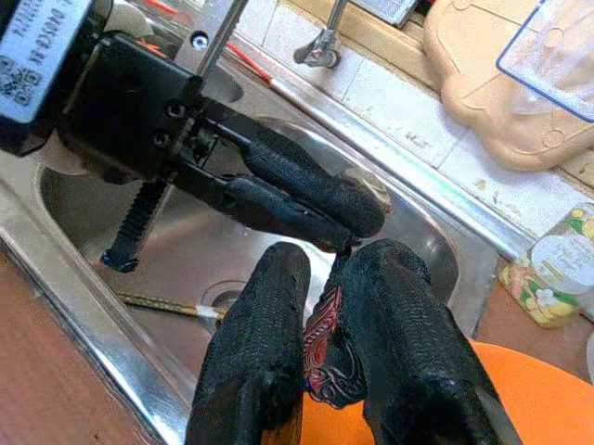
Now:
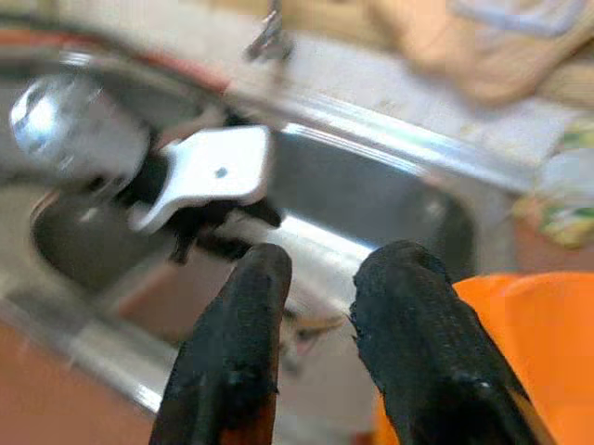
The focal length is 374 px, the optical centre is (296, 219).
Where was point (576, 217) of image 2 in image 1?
[555, 299]
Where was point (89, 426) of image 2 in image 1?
[37, 350]
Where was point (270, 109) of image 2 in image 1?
[302, 112]
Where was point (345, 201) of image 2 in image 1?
hidden
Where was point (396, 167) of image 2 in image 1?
[405, 198]
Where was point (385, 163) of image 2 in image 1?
[393, 194]
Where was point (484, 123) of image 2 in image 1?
[500, 184]
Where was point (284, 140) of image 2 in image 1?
[306, 145]
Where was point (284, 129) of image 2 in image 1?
[309, 134]
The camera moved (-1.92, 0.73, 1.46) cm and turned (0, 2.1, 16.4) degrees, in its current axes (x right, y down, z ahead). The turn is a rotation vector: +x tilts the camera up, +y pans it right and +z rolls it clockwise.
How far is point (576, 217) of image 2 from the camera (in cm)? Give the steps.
Same point in image 1: (555, 299)
Lens distortion: small
Without the rotation = (555, 299) rotated by (0, -2.1, -16.4) degrees = (547, 224)
Disparity in x = 547 − 576 = -29 px
Pixels from centre = 547 − 296 = 251 px
Depth = (focal length × move right − pixels from centre × move ahead) ÷ disparity = (374 × (-1.92) − 251 × 1.46) ÷ (-29) = (-718.08 − 366.46) ÷ (-29) = -1084.54 ÷ (-29) = 37.4 cm
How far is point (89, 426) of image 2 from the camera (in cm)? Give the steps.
Same point in image 1: (37, 350)
Lens distortion: small
Without the rotation = (37, 350) rotated by (0, -2.1, -16.4) degrees = (66, 425)
Disparity in x = 66 − 89 = -23 px
Pixels from centre = 66 − 296 = -230 px
Depth = (focal length × move right − pixels from centre × move ahead) ÷ disparity = (374 × (-1.92) − (-230) × 1.46) ÷ (-23) = (-718.08 − (-335.8)) ÷ (-23) = -382.28 ÷ (-23) = 16.6 cm
